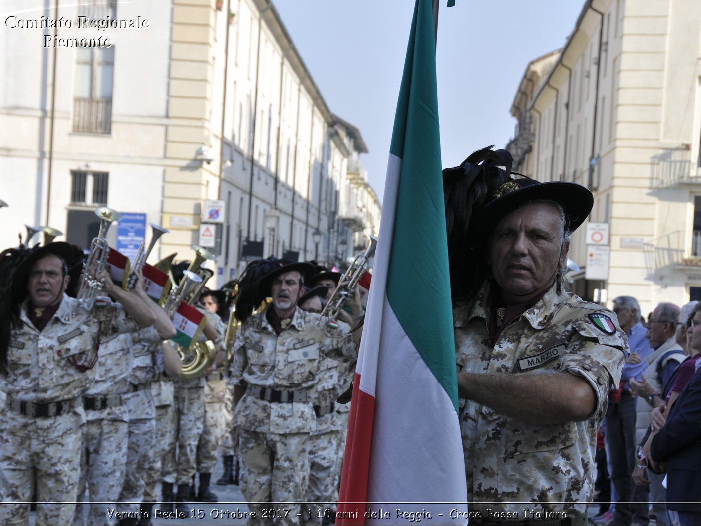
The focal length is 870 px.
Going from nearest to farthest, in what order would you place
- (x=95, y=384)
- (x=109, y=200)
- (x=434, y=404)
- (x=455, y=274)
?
(x=434, y=404) < (x=455, y=274) < (x=95, y=384) < (x=109, y=200)

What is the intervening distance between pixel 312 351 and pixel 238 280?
3.10 metres

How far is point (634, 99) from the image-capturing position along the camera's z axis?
2586 centimetres

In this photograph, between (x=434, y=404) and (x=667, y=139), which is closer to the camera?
(x=434, y=404)

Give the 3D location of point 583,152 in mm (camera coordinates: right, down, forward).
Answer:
(8969, -4248, 33727)

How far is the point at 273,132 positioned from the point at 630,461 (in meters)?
32.9

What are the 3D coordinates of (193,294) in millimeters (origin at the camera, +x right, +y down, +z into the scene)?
(-1483, 299, 8229)

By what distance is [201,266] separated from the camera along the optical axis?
30.2 ft

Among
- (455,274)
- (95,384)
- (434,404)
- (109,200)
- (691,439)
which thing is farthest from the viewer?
(109,200)

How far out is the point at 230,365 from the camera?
765 cm

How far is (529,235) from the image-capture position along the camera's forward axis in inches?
119

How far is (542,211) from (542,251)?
0.48ft

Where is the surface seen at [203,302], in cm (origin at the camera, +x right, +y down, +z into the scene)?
(-189, 51, 1117)

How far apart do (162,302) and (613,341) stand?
510cm

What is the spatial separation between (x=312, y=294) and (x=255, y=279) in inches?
26.2

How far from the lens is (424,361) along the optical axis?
274 centimetres

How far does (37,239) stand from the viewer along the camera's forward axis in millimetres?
22183

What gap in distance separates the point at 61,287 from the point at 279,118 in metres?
35.8

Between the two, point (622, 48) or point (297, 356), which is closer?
point (297, 356)

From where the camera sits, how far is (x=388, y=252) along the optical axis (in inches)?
115

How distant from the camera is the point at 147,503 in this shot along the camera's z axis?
8239 mm

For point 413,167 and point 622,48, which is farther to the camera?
point 622,48

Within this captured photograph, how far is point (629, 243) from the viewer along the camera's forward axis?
2636 centimetres
